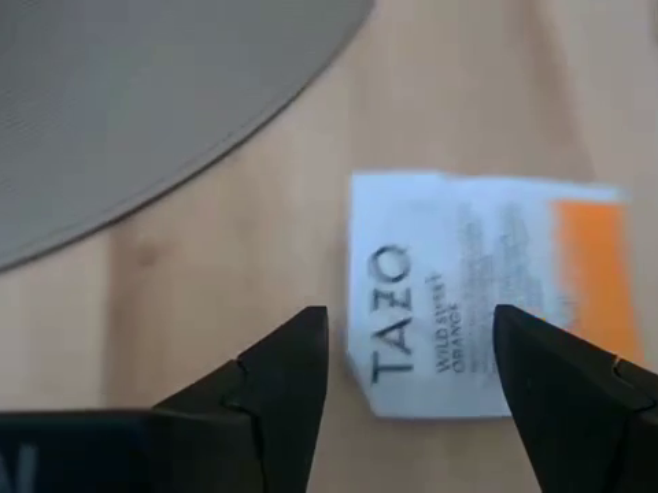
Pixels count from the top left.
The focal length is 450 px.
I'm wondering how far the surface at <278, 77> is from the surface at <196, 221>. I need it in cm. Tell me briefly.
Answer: I'd say 5.0 centimeters.
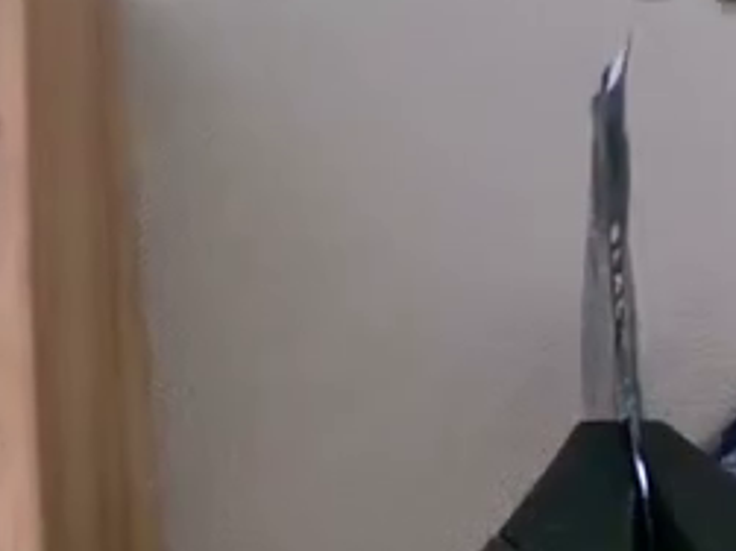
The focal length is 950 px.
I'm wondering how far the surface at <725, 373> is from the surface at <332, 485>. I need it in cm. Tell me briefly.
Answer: I'd say 7.2 centimeters.
